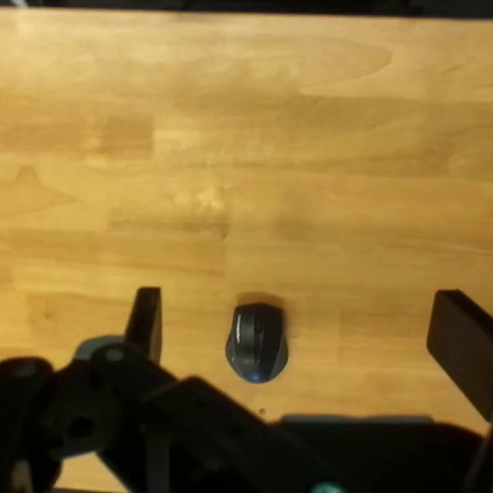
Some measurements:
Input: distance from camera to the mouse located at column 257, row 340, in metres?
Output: Depth: 0.543 metres.
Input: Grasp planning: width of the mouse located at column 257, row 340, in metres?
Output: Close to 0.065 metres.
